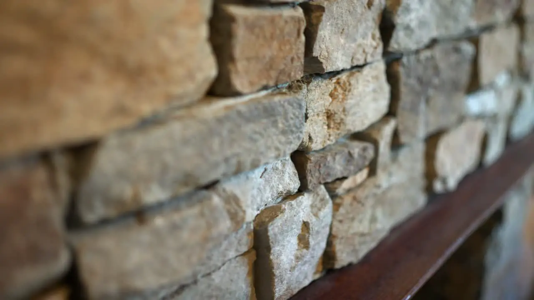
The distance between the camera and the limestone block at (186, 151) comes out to 549 mm.
